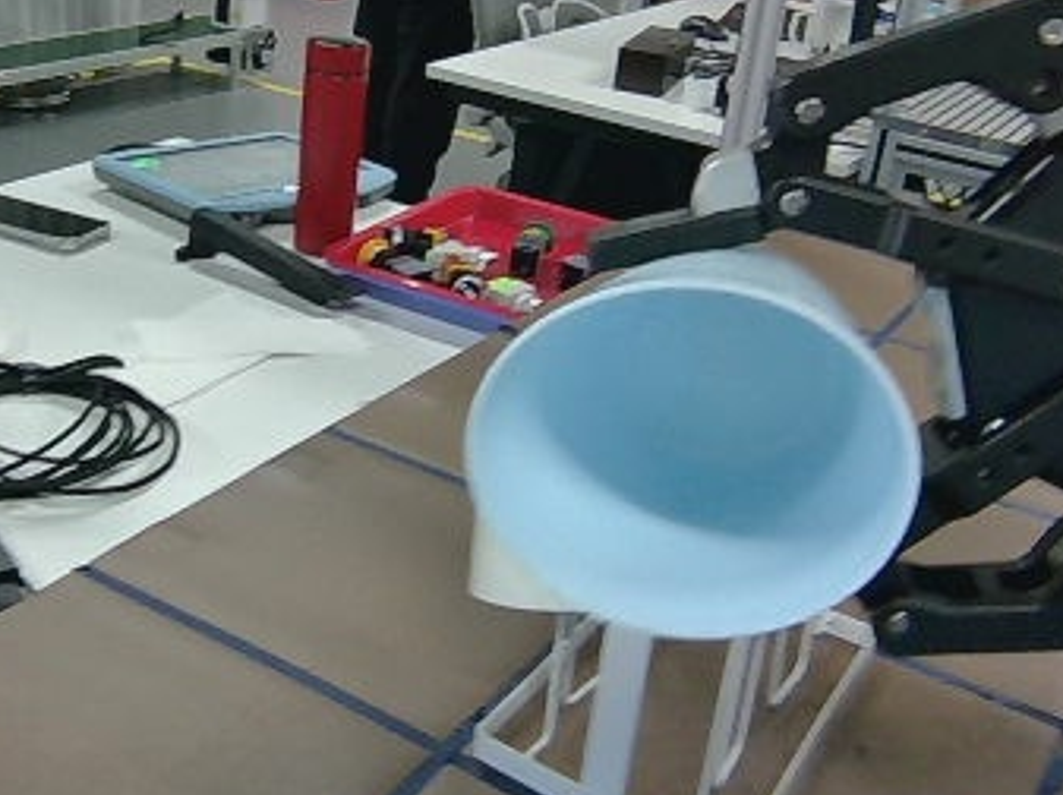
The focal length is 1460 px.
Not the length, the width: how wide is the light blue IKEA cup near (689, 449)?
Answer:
9.1 centimetres
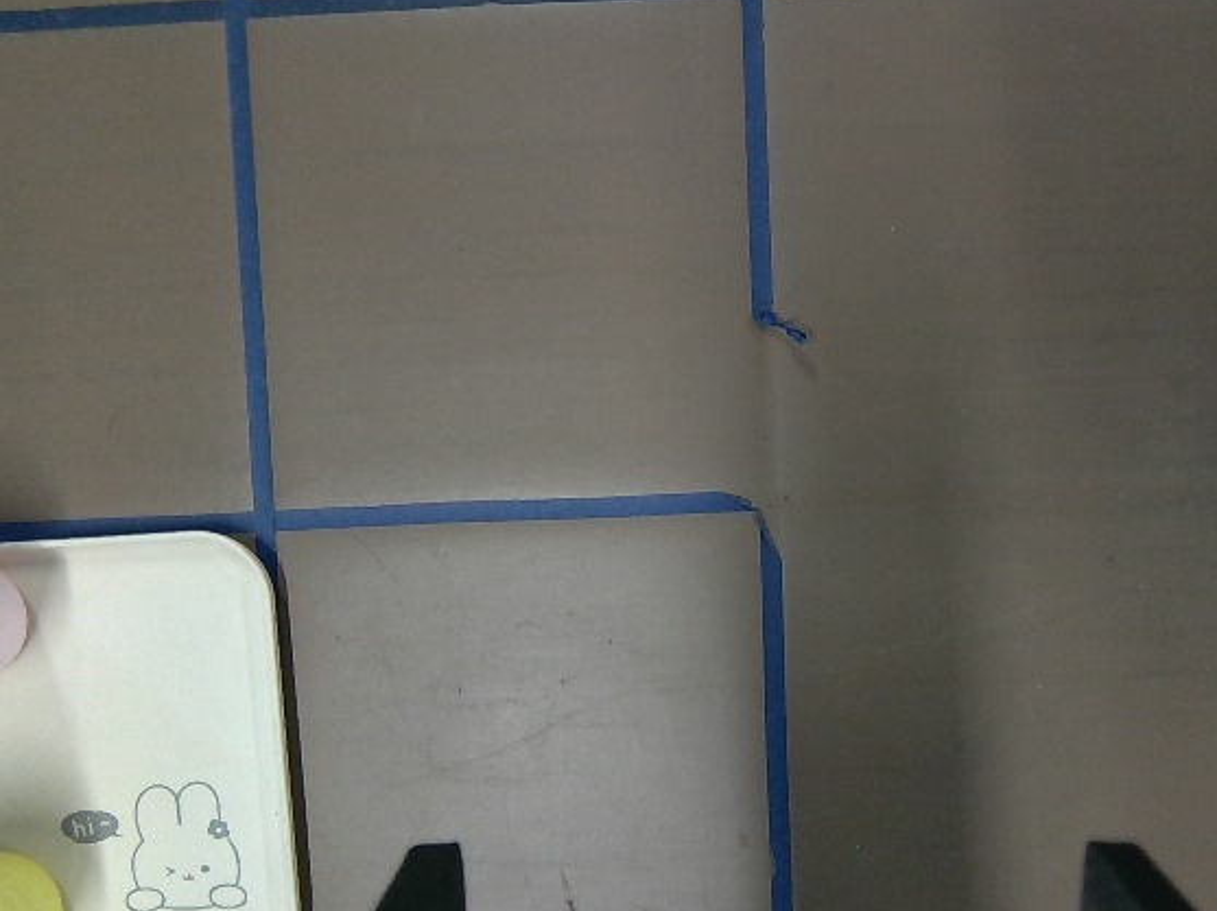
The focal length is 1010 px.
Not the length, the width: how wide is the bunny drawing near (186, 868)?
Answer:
4.7 centimetres
